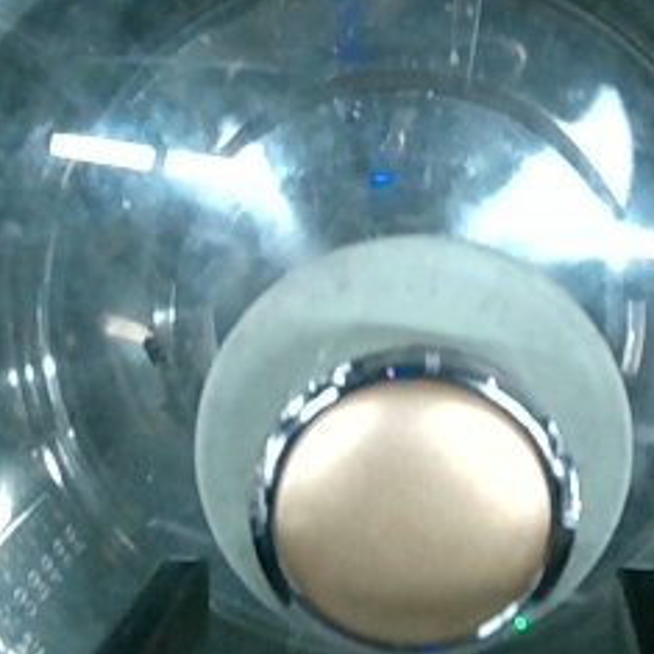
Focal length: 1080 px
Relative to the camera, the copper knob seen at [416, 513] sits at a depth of 0.144 meters.
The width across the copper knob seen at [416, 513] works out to 0.038 meters.
